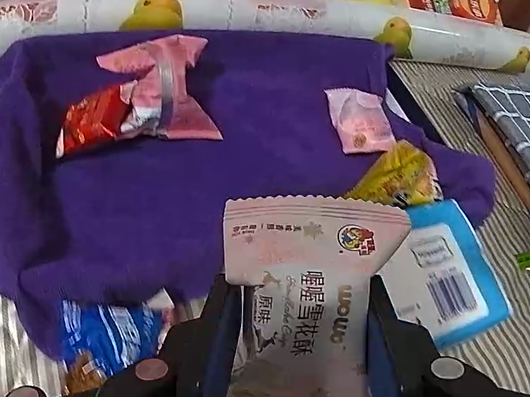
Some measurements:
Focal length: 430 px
Pushing the purple cloth @ (x=164, y=174) from its right side in the image, would it travel toward the edge or the middle of the photo?
the edge

Suppose both were swapped for identical balls at the same spots. Which ball would appear tinier, the small pink packet @ (x=358, y=122) or the pale pink snack packet @ (x=305, y=294)?
the small pink packet

Rotate the picture 90 degrees anticlockwise: which edge, bottom or top, is the purple cloth @ (x=164, y=174) now closer to?
bottom

